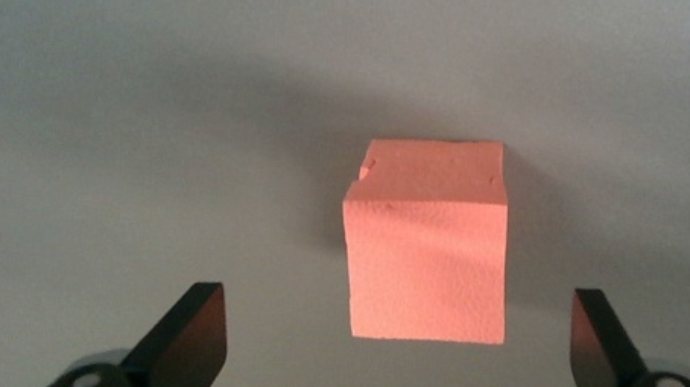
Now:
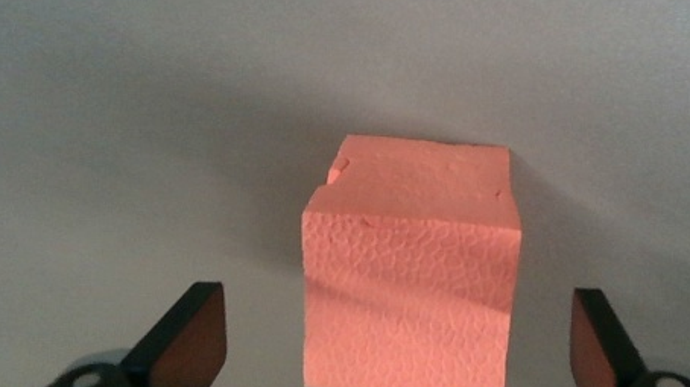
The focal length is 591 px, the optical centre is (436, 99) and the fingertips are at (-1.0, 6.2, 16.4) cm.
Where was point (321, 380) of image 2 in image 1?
[364, 328]
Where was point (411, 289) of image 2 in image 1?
[428, 255]
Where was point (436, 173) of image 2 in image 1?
[444, 166]
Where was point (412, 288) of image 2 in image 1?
[429, 254]
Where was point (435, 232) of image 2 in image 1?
[443, 211]
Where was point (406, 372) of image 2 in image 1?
[428, 319]
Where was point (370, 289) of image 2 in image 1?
[397, 256]
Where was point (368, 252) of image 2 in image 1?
[394, 229]
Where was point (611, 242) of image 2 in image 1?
[594, 214]
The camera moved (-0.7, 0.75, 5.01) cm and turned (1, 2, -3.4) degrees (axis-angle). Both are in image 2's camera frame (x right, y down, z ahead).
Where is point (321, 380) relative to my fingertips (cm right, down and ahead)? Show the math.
Same point in image 1: (364, 328)
Lens distortion: small
Corrected for the turn = (364, 328) rotated by (-1, -2, 3.4) degrees = (328, 336)
Disparity in y = 336 - 380 = -44 px
Pixels from centre = 336 - 99 = 237 px
Depth = (focal length * move down - pixels from centre * move ahead) / disparity = (591 * 0.75 - 237 * 5.01) / (-44) = (443.25 - 1187.37) / (-44) = -744.12 / (-44) = 16.9 cm
Right of the camera = (x - centre x) * depth / focal length = (321 - 436) * 16.9 / 591 = -3.3 cm
Down from the camera = (y - centre y) * depth / focal length = (380 - 99) * 16.9 / 591 = 8.0 cm
From the fingertips = (right, down, depth) - fingertips = (-3.3, 8.0, 16.9) - (-1.0, 6.2, 16.4) = (-2.3, 1.8, 0.5) cm
Between the fingers? no
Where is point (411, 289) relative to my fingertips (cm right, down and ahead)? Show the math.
Same point in image 1: (428, 255)
Lens distortion: small
Corrected for the turn = (428, 255) rotated by (-1, -2, 3.4) degrees = (398, 265)
Disparity in y = 265 - 289 = -24 px
Pixels from centre = 265 - 99 = 166 px
Depth = (focal length * move down - pixels from centre * move ahead) / disparity = (591 * 0.75 - 166 * 5.01) / (-24) = (443.25 - 831.66) / (-24) = -388.41 / (-24) = 16.2 cm
Right of the camera = (x - centre x) * depth / focal length = (411 - 436) * 16.2 / 591 = -0.7 cm
Down from the camera = (y - centre y) * depth / focal length = (289 - 99) * 16.2 / 591 = 5.2 cm
From the fingertips = (right, down, depth) - fingertips = (-0.7, 5.2, 16.2) - (-1.0, 6.2, 16.4) = (0.3, -1.0, -0.2) cm
Between the fingers? yes
